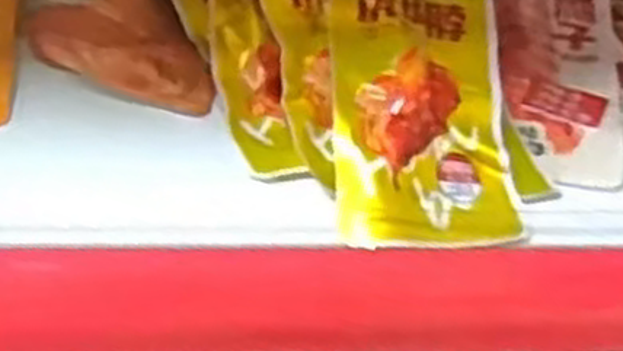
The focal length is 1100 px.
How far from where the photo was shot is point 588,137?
1.574 feet

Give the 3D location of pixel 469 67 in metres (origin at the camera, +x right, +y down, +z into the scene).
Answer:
(0.062, -0.043, 0.453)

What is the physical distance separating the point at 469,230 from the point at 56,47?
0.175 metres

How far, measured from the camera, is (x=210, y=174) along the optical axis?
42.5 cm

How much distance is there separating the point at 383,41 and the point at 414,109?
0.101 ft

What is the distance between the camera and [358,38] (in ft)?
1.444

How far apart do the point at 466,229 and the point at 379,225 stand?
0.036 meters

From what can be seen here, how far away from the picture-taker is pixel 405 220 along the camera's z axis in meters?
0.422

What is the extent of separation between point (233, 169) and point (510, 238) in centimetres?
10.8

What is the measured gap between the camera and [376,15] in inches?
17.38

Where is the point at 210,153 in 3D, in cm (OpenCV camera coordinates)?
(-4.0, -0.9, 43.4)

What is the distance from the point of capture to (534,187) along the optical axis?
0.454m

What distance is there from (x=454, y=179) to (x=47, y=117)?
0.161 meters

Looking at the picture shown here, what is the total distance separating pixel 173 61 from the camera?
0.462 meters

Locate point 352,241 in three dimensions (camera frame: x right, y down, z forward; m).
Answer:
(0.015, 0.024, 0.416)

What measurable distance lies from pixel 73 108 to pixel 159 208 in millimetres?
64

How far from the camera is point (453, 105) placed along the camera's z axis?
0.445 meters

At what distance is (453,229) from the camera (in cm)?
42.9
